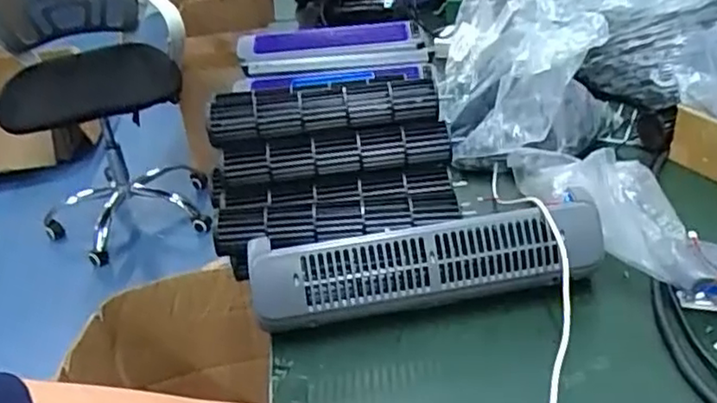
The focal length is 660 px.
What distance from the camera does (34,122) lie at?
1.602m

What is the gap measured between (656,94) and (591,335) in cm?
41.5

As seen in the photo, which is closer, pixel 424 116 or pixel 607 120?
pixel 424 116

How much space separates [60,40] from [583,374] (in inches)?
66.01

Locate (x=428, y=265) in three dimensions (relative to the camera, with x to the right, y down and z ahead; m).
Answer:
(0.058, 0.053, 0.552)

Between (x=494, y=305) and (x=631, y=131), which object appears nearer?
(x=494, y=305)

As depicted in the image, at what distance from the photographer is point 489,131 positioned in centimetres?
70.8

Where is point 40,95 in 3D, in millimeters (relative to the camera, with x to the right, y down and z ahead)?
(-784, -260, 1634)

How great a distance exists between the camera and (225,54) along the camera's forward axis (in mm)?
1649

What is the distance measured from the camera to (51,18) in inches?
69.31

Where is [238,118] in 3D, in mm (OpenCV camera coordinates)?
(-112, -77, 621)

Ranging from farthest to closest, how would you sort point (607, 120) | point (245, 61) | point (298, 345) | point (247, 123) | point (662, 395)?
point (245, 61), point (607, 120), point (247, 123), point (298, 345), point (662, 395)

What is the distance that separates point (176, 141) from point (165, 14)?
353 mm

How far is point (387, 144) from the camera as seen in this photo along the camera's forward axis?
2.048 ft

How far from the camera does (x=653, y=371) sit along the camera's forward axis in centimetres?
50.3

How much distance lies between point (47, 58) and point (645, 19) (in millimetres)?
1510

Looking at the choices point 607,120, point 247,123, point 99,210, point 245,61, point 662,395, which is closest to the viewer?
point 662,395

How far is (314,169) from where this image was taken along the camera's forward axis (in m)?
0.624

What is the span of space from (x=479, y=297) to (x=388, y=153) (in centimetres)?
15.9

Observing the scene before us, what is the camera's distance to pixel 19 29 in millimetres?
1740

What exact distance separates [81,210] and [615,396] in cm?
166.1

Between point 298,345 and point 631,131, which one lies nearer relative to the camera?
point 298,345

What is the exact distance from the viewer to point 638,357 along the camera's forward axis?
51.4 cm
